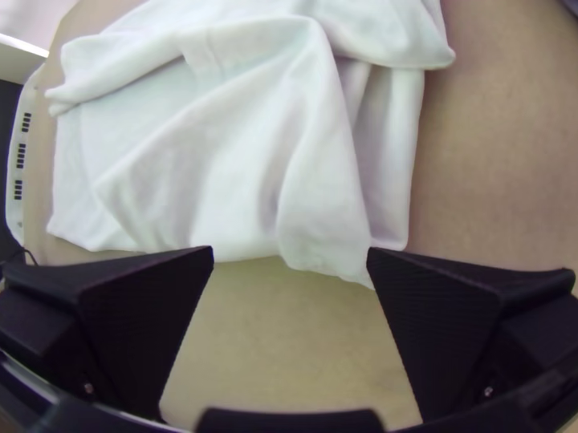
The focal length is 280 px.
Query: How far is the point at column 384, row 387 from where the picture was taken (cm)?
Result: Roughly 16.8 cm.
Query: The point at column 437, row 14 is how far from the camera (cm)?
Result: The point at column 437, row 14 sits about 11.5 cm away.
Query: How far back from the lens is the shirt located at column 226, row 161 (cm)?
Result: 15.1 cm or so.
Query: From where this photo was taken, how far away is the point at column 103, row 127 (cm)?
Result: The depth is 26.9 cm.
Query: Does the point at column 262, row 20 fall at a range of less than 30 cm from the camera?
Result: Yep.
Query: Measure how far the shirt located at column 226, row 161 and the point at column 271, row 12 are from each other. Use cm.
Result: About 9.9 cm.
